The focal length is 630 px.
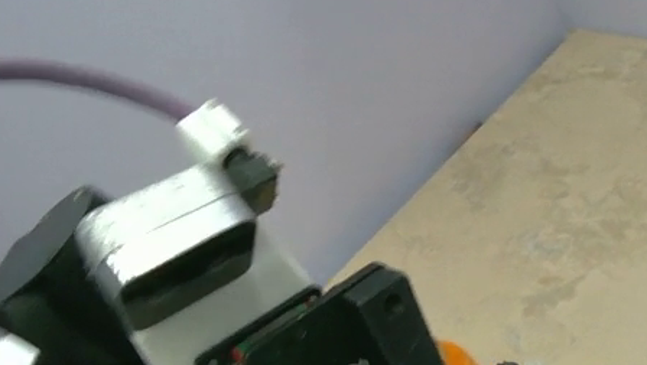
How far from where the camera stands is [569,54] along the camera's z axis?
34.22 inches

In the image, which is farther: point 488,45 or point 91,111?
point 488,45

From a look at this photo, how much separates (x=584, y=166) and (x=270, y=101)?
1.234ft

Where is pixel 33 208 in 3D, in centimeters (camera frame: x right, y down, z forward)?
(-28.5, 2.8, 69.1)

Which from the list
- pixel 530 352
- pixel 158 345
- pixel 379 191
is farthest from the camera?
pixel 379 191

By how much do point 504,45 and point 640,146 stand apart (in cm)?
28.3

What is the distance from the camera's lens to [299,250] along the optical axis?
0.834 m

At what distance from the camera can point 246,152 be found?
210 mm

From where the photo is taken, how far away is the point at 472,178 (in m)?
0.808

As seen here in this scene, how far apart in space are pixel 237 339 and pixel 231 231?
0.158ft

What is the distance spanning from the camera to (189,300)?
0.672 ft

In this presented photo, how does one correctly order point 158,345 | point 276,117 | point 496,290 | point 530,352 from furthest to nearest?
point 276,117 > point 496,290 > point 530,352 > point 158,345

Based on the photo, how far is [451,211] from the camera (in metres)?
0.788

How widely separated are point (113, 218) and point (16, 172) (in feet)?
1.793

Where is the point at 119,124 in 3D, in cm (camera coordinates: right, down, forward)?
(-20.5, -5.8, 70.3)

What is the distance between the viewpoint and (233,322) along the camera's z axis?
0.710 feet

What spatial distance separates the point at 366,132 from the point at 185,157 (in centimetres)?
22.8

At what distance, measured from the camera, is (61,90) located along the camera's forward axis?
673 mm

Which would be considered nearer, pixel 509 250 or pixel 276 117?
pixel 509 250

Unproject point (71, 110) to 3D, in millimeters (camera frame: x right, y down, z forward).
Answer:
(-243, -69, 681)

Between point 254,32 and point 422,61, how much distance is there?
22.8 cm

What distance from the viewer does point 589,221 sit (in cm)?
64.1

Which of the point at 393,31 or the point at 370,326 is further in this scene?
the point at 393,31
